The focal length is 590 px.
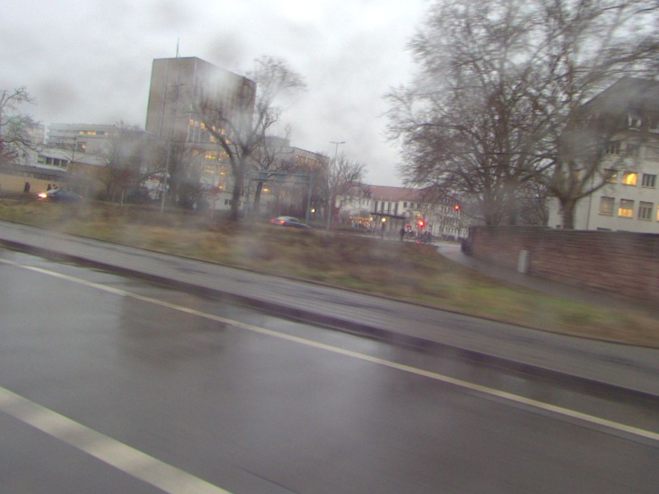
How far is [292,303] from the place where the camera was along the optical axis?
35.4ft

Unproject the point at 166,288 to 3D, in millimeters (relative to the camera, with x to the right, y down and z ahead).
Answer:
(-3274, 806, 11983)

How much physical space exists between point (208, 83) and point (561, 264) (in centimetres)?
2380

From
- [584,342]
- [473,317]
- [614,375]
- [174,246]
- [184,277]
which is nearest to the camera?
[614,375]

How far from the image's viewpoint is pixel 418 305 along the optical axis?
12.2m

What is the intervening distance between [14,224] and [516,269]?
23.4 meters

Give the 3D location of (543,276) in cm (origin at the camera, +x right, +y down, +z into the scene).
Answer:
(992, 132, 2731)

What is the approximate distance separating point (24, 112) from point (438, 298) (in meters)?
21.5

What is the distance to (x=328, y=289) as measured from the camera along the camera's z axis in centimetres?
1309

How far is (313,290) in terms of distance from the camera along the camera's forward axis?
1258cm

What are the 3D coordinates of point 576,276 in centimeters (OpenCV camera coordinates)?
(1005, 117, 2391)

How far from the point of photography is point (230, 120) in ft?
121

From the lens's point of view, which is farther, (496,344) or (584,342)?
(584,342)

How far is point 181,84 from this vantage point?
36.6 metres

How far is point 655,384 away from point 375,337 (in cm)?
394

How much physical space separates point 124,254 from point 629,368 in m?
12.1

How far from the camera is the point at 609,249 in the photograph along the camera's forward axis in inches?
846

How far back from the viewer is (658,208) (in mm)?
67156

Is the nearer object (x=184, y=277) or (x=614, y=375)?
(x=614, y=375)

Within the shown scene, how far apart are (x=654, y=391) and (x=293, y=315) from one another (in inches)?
217

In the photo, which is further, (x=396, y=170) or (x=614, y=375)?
(x=396, y=170)

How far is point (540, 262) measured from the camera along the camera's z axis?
27964 mm

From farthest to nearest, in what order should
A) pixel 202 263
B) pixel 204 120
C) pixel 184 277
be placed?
pixel 204 120
pixel 202 263
pixel 184 277
